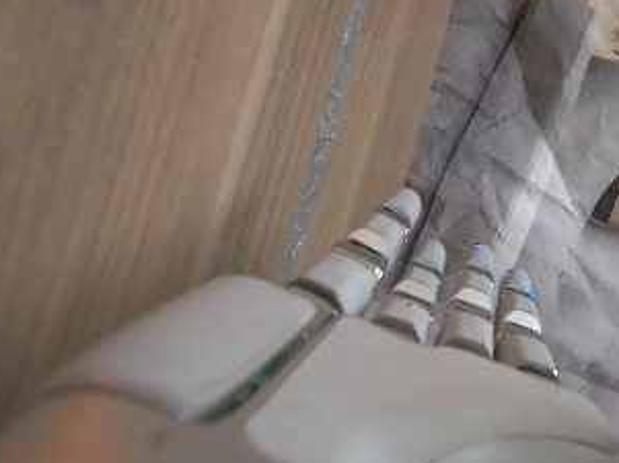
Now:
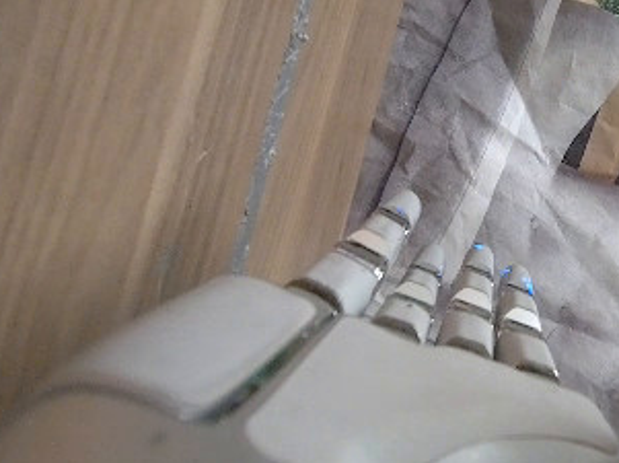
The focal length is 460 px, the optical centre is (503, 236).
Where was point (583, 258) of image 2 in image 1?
[612, 313]
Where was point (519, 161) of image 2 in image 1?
[548, 215]
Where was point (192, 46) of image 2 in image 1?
[220, 180]
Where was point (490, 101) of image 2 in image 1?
[519, 157]
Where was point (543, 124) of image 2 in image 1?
[573, 178]
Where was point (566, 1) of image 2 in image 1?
[595, 58]
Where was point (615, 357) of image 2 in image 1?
out of view
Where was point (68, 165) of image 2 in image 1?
[104, 317]
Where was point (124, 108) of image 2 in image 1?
[156, 253]
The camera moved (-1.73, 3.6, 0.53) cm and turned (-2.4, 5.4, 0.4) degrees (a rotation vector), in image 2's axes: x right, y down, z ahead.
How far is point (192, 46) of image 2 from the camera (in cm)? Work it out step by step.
Match in image 1: (220, 180)
Lens distortion: small, but non-square pixels can throw off triangulation
Depth ≈ 16.5 cm
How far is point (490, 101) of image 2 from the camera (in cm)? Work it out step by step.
Match in image 1: (519, 157)
Lens distortion: small, but non-square pixels can throw off triangulation
Depth ≈ 53.5 cm
